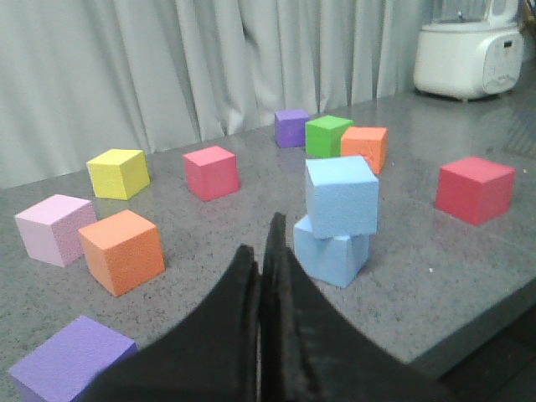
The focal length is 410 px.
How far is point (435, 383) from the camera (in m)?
0.060
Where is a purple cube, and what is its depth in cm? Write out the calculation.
Location: (291, 121)
Edges: (292, 110), (292, 146)
Size in pixels = 146 - 110 = 36 px
Physical size ~ 7.3 cm
Depth = focal length * physical size / size in pixels = 410 * 7.3 / 36 = 83.1 cm
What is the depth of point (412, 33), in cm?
109.4
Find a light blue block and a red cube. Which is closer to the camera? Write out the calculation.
Light blue block: pixel (341, 184), depth ~ 37.4 cm
Red cube: pixel (475, 188), depth ~ 48.4 cm
Compare the depths: 37.4 < 48.4
Answer: light blue block
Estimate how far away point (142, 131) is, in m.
0.807
